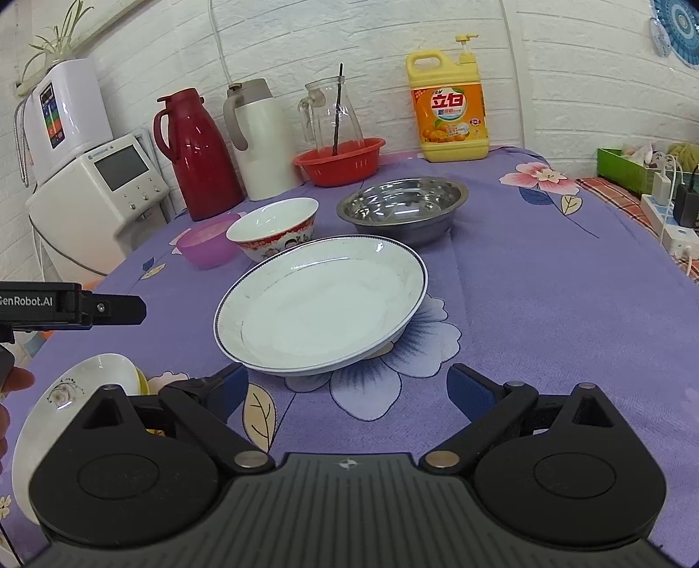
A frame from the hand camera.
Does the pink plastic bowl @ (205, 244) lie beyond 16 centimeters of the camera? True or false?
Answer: True.
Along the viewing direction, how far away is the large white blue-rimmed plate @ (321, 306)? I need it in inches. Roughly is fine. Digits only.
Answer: 11
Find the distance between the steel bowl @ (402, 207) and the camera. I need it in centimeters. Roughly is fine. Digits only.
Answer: 38
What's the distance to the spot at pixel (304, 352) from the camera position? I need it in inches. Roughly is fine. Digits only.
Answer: 9
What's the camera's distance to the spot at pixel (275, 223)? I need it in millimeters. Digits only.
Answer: 410
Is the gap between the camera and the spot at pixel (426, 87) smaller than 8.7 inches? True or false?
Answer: False.
